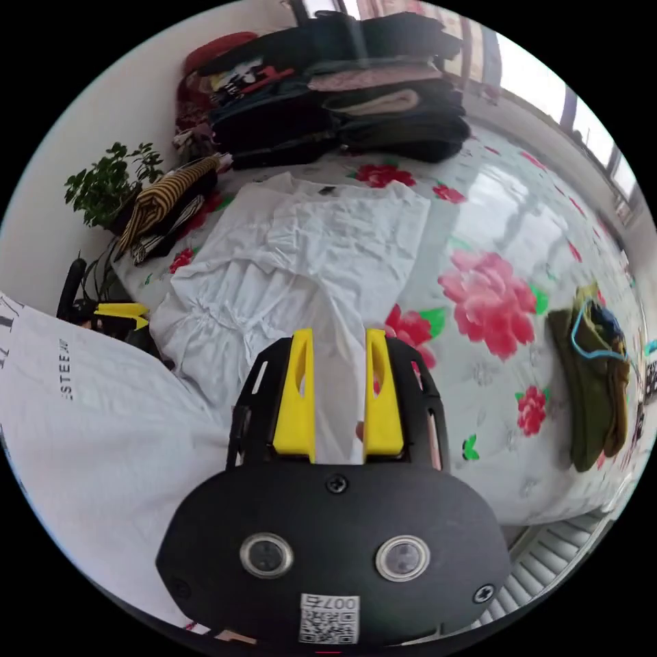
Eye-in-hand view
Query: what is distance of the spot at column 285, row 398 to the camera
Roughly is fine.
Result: 7 centimetres
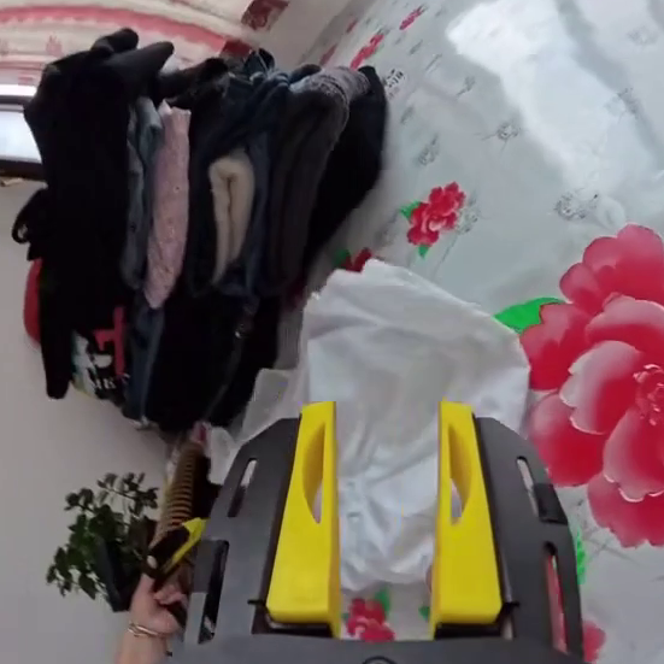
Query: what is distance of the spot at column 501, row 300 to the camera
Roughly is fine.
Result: 24 centimetres
